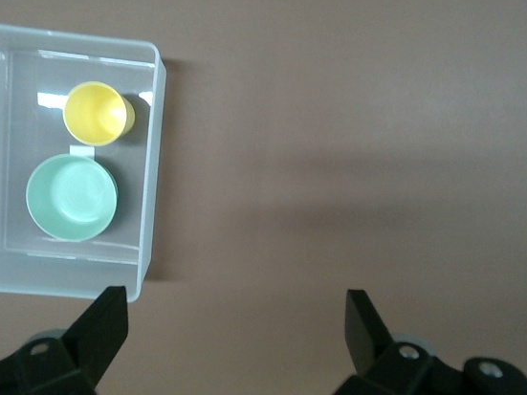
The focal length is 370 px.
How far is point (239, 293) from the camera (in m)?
0.580
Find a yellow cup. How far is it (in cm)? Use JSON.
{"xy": [98, 115], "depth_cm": 51.9}
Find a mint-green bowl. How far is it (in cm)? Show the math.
Pixel: (72, 193)
Edge pixels: (66, 239), (76, 155)
Size in pixels = √((76 − 66)² + (239 − 155)²) = 85 px
Actual size ≈ 12.2 cm
Distance from the camera = focal length × actual size / size in pixels = 370 × 12.2 / 85 = 53.1 cm
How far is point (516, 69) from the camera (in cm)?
57.2
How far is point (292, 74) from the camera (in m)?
0.548
